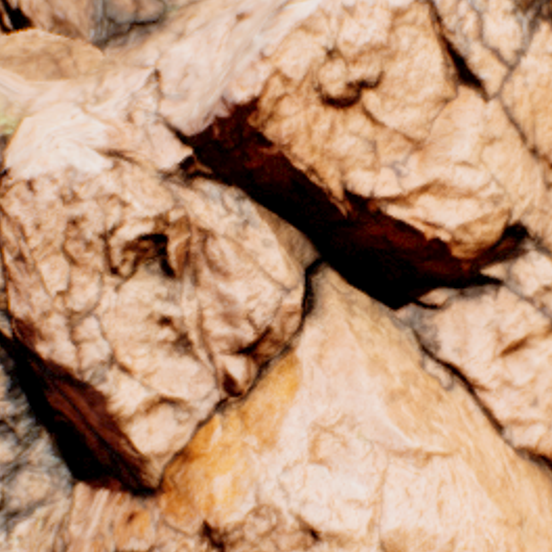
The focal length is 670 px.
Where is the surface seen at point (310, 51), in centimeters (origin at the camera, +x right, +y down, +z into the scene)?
(98, -586, 1772)

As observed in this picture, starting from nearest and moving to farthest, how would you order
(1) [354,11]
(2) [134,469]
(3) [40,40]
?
1. (1) [354,11]
2. (2) [134,469]
3. (3) [40,40]

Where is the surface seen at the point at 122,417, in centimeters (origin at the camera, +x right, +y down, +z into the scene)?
(-422, 399, 1910)

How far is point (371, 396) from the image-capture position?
59.2 feet

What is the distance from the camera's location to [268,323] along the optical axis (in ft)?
61.7

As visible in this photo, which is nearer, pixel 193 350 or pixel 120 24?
pixel 193 350

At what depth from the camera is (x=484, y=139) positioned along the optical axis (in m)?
18.7

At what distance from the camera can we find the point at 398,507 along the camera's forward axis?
52.7 ft

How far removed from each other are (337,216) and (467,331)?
16.9 feet

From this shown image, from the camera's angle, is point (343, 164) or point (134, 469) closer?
point (343, 164)

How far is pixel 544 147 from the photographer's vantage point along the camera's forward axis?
19.8 m

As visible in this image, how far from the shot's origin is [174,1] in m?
27.0

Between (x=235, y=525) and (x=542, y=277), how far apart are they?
11.3 meters

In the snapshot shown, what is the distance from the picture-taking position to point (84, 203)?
19324mm

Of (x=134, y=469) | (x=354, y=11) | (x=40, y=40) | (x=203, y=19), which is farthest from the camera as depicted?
(x=40, y=40)

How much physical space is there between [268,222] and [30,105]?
34.9 feet

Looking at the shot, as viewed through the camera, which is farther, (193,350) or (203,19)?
(203,19)

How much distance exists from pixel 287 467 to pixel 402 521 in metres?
3.11

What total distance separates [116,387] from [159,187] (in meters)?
5.84

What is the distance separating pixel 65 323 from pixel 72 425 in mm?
5197

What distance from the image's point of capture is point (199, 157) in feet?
64.8

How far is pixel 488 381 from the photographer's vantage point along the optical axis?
19047 millimetres

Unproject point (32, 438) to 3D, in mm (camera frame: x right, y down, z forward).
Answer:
(-8470, 5756, 24263)
